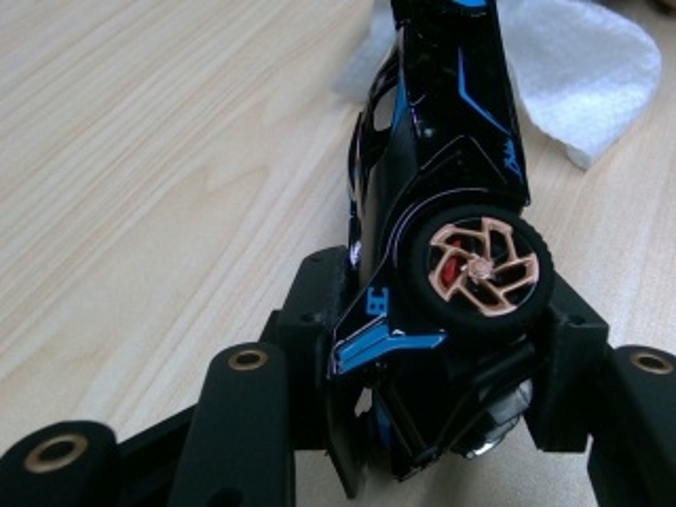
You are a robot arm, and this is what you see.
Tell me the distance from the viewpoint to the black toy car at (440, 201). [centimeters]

8.0

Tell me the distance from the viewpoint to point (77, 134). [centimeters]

19.8

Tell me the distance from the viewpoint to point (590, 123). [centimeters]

16.0

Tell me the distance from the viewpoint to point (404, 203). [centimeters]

8.3

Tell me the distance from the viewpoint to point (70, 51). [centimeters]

23.0

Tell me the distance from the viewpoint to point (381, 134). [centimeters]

10.3

